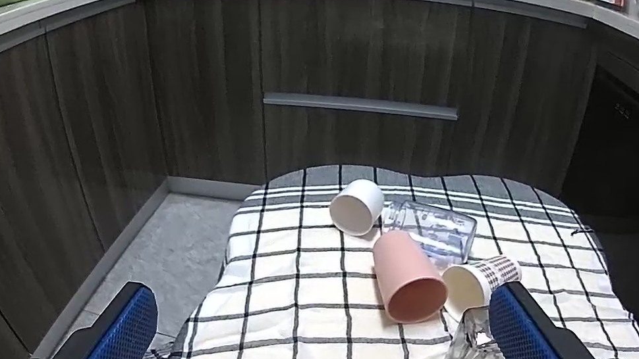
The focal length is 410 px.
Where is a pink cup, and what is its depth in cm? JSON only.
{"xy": [413, 292], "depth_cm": 45.4}
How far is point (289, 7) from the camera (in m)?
1.064
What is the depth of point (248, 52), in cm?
115.0
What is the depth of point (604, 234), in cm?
87.5
